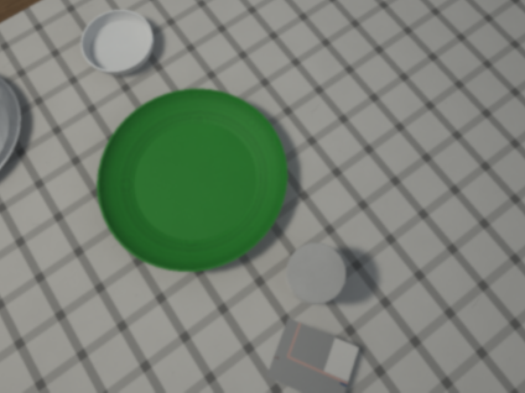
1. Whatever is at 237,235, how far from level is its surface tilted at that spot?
24 degrees
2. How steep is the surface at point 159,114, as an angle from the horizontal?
28 degrees
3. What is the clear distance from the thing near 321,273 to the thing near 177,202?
32 mm
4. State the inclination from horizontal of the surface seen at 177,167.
0 degrees
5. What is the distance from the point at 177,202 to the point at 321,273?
162 mm
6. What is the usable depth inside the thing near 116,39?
13 mm
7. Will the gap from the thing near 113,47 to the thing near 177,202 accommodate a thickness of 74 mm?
no
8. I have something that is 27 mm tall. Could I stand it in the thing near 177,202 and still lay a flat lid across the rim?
no
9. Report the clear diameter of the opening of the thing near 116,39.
75 mm
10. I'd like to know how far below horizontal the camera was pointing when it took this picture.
76 degrees
